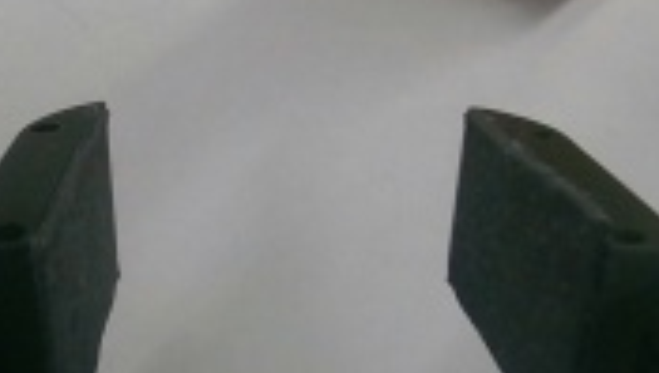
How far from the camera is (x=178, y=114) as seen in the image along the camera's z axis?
166 mm

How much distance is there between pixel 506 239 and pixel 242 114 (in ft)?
0.286

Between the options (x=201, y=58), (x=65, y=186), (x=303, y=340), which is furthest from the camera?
(x=201, y=58)

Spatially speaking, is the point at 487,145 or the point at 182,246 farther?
the point at 182,246

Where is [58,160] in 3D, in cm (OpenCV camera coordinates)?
(-2.8, -0.3, 8.1)

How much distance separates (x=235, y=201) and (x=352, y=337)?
1.35 inches

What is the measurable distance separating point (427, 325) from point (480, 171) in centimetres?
6.0

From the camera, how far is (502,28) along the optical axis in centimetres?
19.5

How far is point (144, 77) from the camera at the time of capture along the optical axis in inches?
6.68

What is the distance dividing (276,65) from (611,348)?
0.373 feet

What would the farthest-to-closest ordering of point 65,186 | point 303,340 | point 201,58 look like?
1. point 201,58
2. point 303,340
3. point 65,186

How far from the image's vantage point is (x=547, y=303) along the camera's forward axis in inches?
3.31

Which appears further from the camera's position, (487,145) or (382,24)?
(382,24)

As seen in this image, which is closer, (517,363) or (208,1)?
(517,363)

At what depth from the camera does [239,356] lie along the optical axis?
14.1cm

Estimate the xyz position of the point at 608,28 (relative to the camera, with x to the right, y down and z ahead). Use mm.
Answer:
(64, -37, 201)

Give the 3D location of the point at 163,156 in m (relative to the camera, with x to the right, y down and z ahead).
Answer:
(-0.033, -0.006, 0.160)

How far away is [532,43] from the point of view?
0.194 m

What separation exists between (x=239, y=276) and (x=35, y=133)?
0.067 m

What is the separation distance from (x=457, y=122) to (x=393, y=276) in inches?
1.61

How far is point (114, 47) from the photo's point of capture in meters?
0.172

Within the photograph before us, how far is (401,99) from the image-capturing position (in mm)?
179

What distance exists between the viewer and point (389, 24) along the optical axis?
0.623 feet
